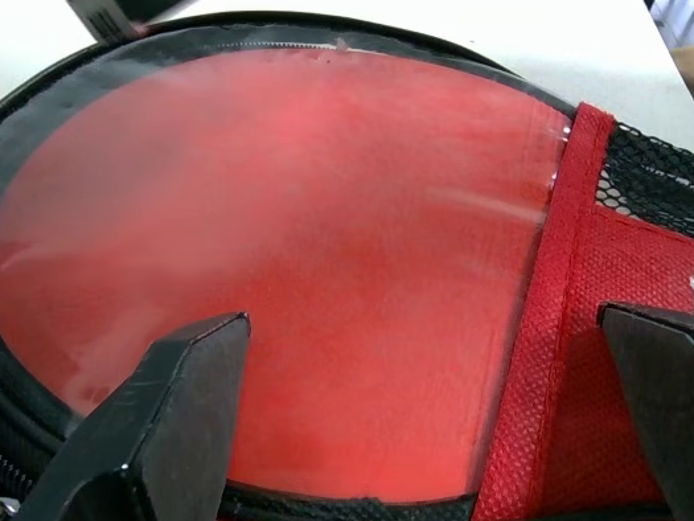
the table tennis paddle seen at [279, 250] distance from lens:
123 millimeters.
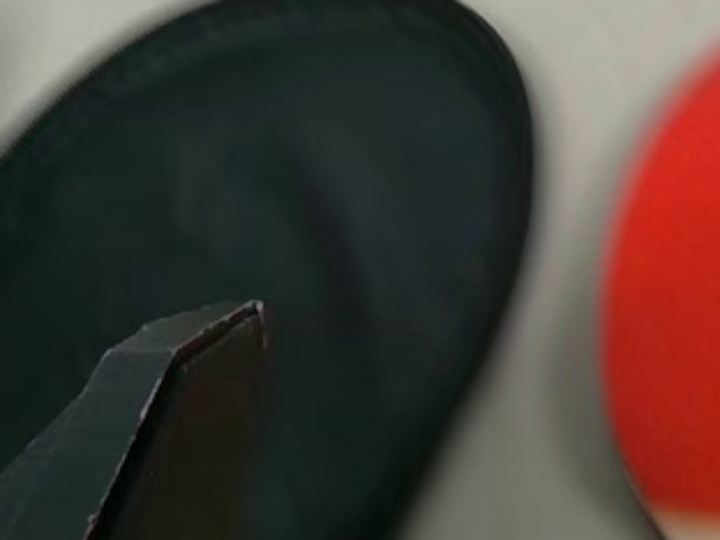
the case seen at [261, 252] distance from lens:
222 millimeters.
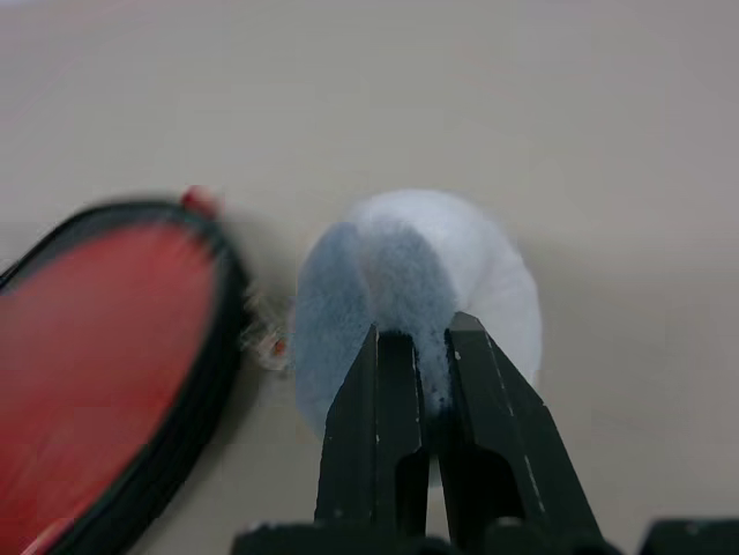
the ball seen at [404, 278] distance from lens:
82 millimeters.
